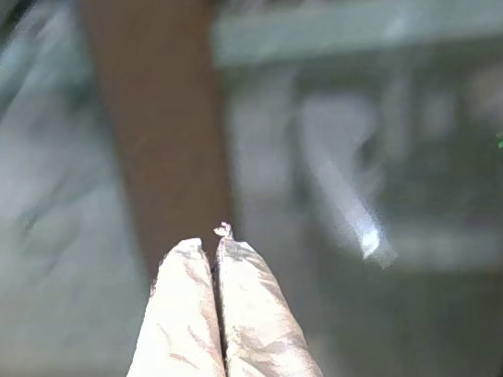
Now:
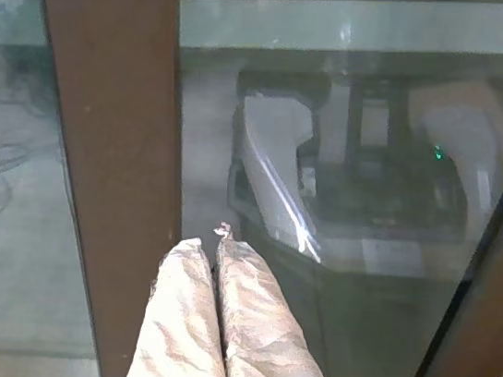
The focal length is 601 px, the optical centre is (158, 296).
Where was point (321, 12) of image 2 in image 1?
[372, 10]
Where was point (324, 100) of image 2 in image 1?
[382, 97]
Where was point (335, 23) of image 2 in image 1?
[388, 18]
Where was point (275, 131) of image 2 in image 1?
[334, 135]
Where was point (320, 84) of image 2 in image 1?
[377, 82]
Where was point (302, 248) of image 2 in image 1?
[371, 248]
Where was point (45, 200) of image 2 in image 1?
[111, 229]
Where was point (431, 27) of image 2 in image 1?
[483, 12]
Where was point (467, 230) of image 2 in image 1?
out of view
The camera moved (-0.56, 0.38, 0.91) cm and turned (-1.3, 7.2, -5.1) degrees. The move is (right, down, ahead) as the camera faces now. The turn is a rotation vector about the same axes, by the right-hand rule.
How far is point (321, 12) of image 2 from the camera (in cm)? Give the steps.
In image 1: (372, 10)
Lens distortion: small
Without the rotation = (372, 10) rotated by (1.3, -7.2, 5.1) degrees = (316, 21)
Shift in y = 21 - 12 = 9 px, too small to triangulate
Depth by eye ≈ 44.2 cm
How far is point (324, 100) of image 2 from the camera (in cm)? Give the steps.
In image 1: (382, 97)
Lens distortion: small
Without the rotation = (382, 97) rotated by (1.3, -7.2, 5.1) degrees = (317, 107)
Shift in x = 317 - 324 = -7 px, too small to triangulate
Depth by eye ≈ 49.4 cm
